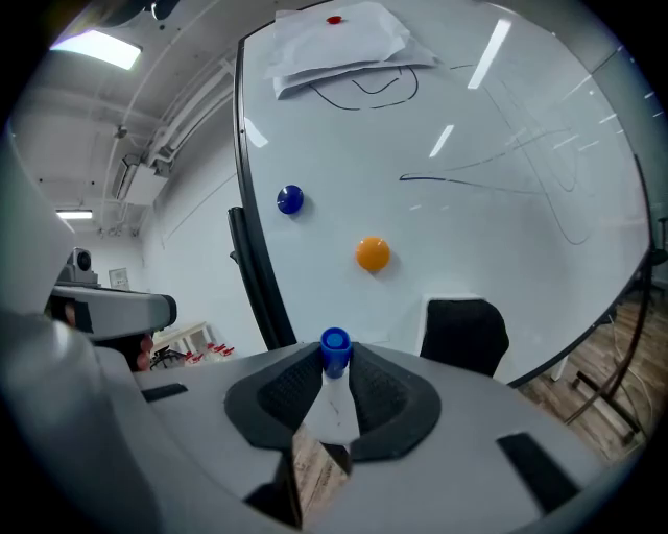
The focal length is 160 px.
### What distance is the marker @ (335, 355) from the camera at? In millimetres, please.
Around 96 millimetres.

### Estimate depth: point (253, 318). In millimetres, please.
Around 1392 millimetres.

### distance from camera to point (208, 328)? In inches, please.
Around 65.0 inches.

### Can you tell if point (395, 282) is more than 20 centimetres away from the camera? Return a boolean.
False

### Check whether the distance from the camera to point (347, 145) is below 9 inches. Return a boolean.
True

